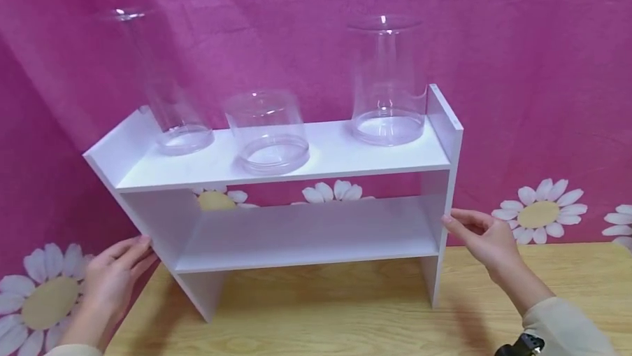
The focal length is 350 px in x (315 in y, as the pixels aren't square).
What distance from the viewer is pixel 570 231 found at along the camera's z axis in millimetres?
644

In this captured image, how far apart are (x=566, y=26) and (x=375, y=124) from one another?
0.291m

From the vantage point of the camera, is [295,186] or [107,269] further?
[295,186]

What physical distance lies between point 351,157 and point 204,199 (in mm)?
347

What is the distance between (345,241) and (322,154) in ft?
0.601

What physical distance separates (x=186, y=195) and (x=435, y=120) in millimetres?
481

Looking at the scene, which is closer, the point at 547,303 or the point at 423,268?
the point at 547,303

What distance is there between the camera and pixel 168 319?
2.193 feet

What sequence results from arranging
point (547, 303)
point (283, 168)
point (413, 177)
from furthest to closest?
point (413, 177)
point (283, 168)
point (547, 303)

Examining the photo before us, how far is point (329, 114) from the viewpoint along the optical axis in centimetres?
57.9

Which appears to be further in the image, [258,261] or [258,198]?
[258,198]

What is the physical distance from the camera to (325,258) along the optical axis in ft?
1.756

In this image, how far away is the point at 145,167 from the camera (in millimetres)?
484

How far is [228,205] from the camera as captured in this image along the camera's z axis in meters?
0.670

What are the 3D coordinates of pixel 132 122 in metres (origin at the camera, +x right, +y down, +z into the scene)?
(-0.226, -0.075, 0.479)

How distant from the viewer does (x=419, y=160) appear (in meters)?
0.416

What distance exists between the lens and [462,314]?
22.68 inches

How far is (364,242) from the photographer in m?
0.549

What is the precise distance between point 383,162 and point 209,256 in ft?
1.070

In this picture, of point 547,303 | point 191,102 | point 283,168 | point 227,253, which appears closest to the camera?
point 547,303

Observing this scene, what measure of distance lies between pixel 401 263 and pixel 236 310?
333mm

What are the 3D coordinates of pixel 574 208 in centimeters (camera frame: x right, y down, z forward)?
(49.6, 6.3, 61.2)

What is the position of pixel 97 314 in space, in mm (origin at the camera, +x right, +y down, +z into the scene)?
(-245, 172, 420)
